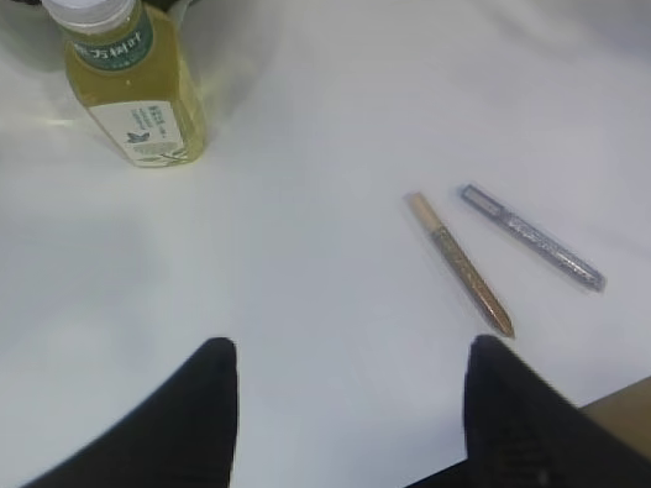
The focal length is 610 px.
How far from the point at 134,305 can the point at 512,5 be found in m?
0.388

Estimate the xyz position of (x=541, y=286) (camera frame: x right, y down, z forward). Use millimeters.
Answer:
(166, 32, 466)

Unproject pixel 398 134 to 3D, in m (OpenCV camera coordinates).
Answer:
(0.058, -0.087, 0.477)

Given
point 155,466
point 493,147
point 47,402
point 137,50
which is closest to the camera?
point 155,466

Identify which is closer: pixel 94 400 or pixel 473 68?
pixel 94 400

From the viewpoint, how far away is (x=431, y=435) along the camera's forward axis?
442 millimetres

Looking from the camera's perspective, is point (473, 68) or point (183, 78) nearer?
point (183, 78)

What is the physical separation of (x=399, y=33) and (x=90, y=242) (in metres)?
0.290

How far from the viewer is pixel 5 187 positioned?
44.6 centimetres

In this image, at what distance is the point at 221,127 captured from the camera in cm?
46.7

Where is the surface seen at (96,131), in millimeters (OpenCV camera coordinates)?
(-171, -84, 459)

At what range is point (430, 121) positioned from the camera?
48.1cm

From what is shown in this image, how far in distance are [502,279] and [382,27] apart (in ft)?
0.737

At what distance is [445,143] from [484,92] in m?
0.057

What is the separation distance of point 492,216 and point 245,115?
20.7 centimetres

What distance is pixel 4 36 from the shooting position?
0.463 meters

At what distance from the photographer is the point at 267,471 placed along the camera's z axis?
0.429m

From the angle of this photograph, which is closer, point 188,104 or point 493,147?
point 188,104

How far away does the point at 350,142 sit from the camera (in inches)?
18.61

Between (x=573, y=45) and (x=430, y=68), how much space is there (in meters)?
0.126

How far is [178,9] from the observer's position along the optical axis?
0.442 m

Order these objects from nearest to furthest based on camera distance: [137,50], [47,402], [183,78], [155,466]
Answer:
[155,466], [137,50], [183,78], [47,402]

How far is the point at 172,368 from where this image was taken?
0.435 m
